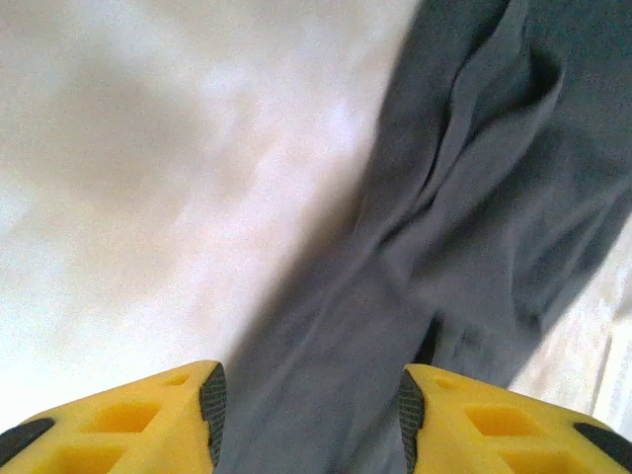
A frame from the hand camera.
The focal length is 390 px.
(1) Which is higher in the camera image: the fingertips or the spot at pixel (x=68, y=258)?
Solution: The spot at pixel (x=68, y=258) is higher in the camera image.
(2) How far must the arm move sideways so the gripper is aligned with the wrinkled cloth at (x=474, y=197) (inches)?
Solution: I'd say 3.1 in right.
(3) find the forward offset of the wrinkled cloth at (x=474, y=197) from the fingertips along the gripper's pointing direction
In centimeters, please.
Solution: Still 11.1 cm.
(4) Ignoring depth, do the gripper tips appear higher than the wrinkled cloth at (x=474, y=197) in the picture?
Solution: No.
